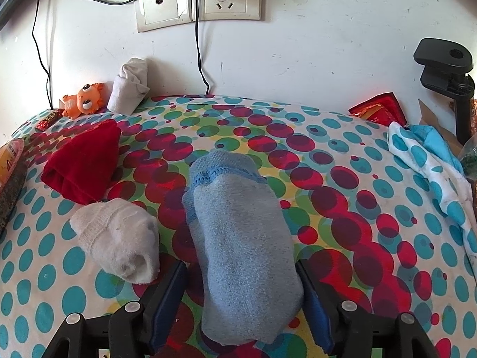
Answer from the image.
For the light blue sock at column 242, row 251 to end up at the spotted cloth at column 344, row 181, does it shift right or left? Right
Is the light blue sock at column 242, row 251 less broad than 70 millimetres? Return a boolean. True
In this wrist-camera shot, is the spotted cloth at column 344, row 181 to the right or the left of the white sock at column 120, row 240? Right
